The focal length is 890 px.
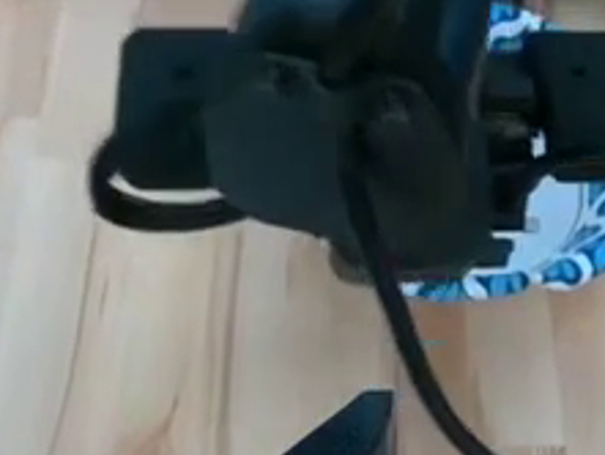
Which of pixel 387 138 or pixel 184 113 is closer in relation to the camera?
pixel 387 138

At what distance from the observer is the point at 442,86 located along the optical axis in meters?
0.18

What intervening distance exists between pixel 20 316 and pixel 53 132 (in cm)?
10.7

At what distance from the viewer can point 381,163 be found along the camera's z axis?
0.636 ft

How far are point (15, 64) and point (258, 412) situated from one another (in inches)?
9.60

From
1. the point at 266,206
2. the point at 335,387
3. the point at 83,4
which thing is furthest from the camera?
the point at 83,4

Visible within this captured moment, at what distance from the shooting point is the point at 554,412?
410 mm

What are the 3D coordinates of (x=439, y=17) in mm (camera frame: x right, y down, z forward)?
(29, -43, 184)

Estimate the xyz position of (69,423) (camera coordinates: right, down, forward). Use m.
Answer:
(-0.102, 0.088, 0.412)

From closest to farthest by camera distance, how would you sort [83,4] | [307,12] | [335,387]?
1. [307,12]
2. [335,387]
3. [83,4]

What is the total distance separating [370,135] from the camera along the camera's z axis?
18.8 cm

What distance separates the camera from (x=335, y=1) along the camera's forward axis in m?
0.17

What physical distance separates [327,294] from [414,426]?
8.0 centimetres

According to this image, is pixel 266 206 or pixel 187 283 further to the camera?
pixel 187 283

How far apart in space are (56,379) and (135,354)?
0.04 metres

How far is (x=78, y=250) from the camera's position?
0.46m

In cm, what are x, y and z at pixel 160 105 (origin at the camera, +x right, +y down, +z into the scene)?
(-4.5, -4.0, 30.3)

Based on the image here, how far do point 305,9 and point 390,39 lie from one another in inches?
0.70

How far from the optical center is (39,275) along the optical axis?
451 mm

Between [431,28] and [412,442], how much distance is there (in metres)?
0.26

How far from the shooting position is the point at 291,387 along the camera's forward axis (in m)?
0.42

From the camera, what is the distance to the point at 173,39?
1.063ft

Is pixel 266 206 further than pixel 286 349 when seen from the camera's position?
No
